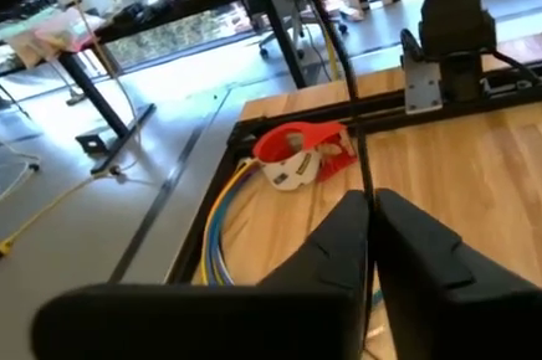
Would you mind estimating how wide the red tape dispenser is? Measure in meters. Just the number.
0.121

